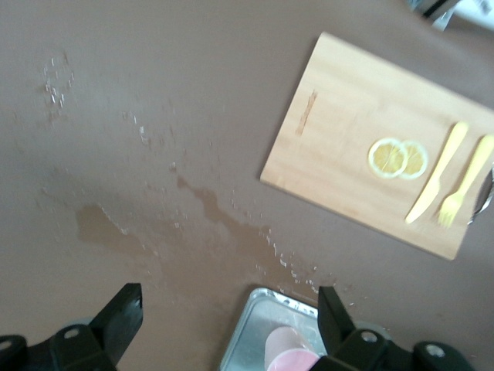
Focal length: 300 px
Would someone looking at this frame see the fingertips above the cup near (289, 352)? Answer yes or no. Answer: Yes.
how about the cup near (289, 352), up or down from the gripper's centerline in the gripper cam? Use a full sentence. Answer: In the wrist camera image, pointing straight at the cup near (289, 352) requires the gripper to move down.
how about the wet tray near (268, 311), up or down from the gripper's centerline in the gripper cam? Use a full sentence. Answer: In the wrist camera image, pointing straight at the wet tray near (268, 311) requires the gripper to move down.
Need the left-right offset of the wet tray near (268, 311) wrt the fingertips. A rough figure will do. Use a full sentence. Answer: To be in line with the wet tray near (268, 311), the fingertips should slide 4 centimetres to the right.
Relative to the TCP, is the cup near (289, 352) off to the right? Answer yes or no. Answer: Yes.
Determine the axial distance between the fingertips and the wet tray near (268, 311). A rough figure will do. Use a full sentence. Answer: Only counting the approach direction, the wet tray near (268, 311) is forward of the fingertip plane by 25 centimetres.
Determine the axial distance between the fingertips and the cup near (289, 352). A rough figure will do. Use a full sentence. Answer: The approach depth from the fingertips to the cup near (289, 352) is about 17 centimetres.
